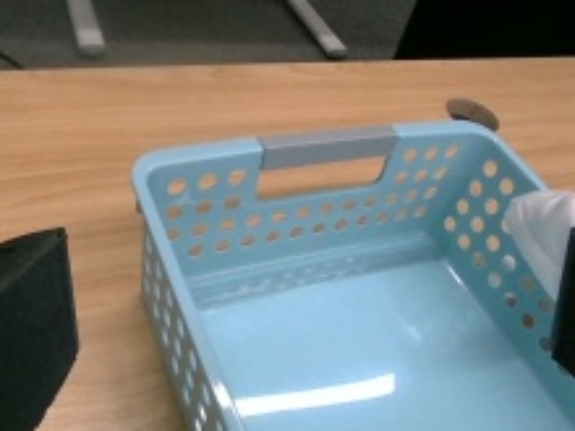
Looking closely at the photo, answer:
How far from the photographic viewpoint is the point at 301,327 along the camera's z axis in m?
0.304

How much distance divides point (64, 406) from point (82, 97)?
0.224 meters

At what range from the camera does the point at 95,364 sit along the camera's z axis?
0.259 metres

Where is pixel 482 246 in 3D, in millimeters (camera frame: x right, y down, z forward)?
(115, 19, 342)

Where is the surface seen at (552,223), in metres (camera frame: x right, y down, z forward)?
(0.120, 0.004, 0.263)

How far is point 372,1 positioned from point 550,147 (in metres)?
1.835

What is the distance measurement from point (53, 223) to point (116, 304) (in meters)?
0.064

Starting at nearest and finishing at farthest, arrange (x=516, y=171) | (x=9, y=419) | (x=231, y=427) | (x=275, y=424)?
1. (x=9, y=419)
2. (x=231, y=427)
3. (x=275, y=424)
4. (x=516, y=171)

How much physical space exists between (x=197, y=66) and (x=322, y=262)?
205mm

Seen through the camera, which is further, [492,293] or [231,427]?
[492,293]

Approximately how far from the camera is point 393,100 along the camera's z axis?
0.489 m

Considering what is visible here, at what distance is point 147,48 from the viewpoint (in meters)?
1.551

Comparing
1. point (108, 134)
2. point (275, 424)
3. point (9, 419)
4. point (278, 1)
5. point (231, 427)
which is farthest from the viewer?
point (278, 1)

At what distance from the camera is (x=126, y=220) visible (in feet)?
1.063

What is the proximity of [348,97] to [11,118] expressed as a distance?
0.851 feet

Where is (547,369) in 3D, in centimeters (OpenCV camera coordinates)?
(14.1, 8.4, 31.3)

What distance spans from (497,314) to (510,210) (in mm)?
78

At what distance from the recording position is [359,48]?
1.873m

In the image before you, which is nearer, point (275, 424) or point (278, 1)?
point (275, 424)

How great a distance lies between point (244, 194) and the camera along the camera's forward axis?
0.280 m

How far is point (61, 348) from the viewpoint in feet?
0.285

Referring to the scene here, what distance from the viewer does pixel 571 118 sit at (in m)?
0.550

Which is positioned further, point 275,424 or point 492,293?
point 492,293
